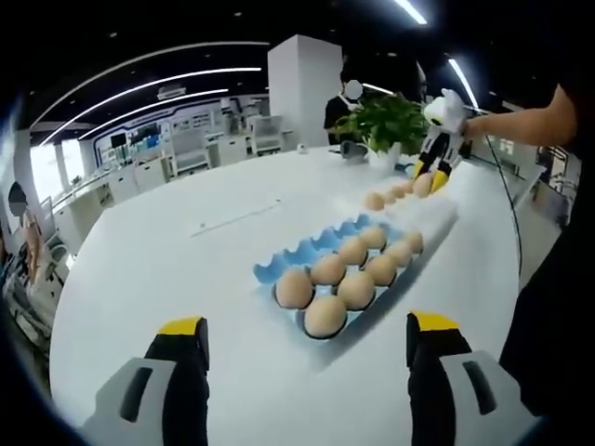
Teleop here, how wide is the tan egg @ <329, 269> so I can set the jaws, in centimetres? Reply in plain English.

The tan egg @ <329, 269> is roughly 4.1cm across.

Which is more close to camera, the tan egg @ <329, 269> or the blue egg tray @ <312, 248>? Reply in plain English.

Of the tan egg @ <329, 269> and the blue egg tray @ <312, 248>, the one in front from the camera's view is the tan egg.

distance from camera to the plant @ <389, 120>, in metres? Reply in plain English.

From the viewpoint of this photo, the plant @ <389, 120> is 0.590m away.

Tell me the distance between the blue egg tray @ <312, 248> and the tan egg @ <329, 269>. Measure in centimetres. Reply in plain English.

The actual distance between the blue egg tray @ <312, 248> and the tan egg @ <329, 269> is close to 7.2cm.

